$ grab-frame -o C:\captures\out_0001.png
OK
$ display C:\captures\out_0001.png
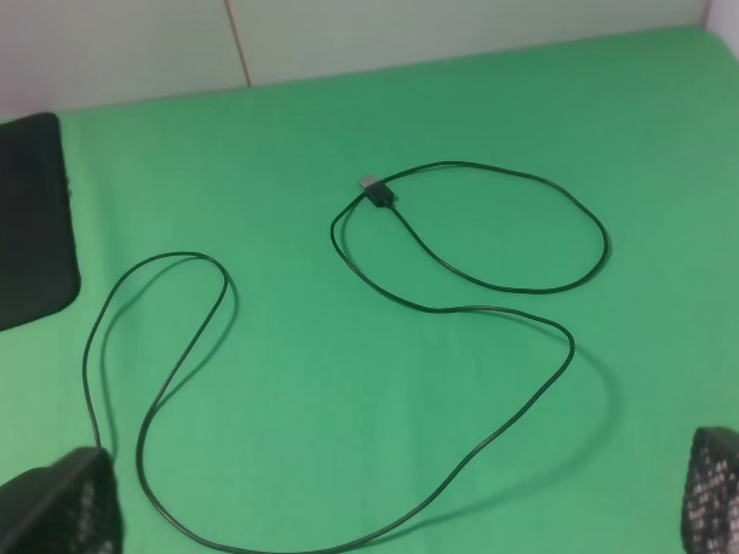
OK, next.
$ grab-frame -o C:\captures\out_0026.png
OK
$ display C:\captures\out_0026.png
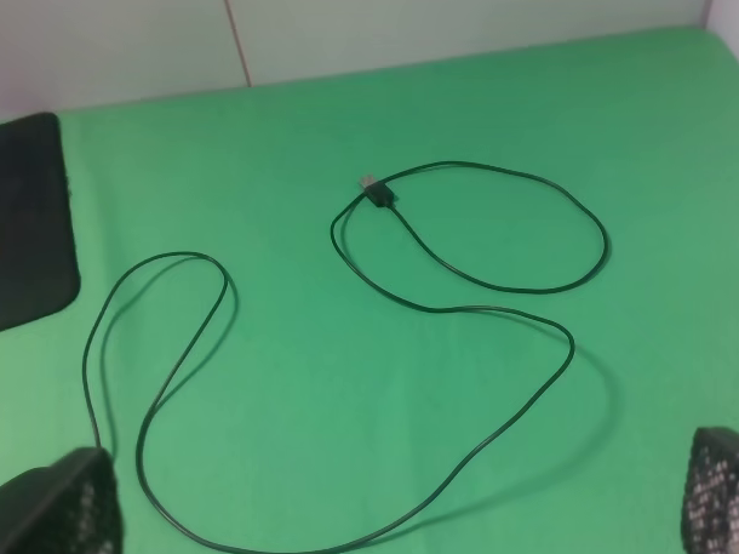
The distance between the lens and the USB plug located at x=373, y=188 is 52.1 cm.
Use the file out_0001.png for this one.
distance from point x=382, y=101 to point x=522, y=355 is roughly 28.0 cm
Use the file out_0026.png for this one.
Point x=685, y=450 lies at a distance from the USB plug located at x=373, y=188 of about 26.4 cm.
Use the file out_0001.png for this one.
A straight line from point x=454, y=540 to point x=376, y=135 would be 33.0 cm long.
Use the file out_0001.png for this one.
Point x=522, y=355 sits 42.0 cm from the camera.
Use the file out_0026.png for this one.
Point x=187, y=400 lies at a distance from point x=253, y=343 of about 5.2 cm.
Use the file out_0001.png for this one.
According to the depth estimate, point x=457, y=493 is 36.8 cm from the camera.
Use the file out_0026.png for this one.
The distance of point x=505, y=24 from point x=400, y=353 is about 32.5 cm.
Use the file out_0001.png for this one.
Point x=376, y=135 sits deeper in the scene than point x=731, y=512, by 47.2 cm.
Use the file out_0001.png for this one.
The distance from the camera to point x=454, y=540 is 35.3 cm.
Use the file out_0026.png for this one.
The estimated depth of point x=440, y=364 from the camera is 42.3 cm.
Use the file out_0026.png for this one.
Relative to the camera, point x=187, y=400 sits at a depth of 42.7 cm.
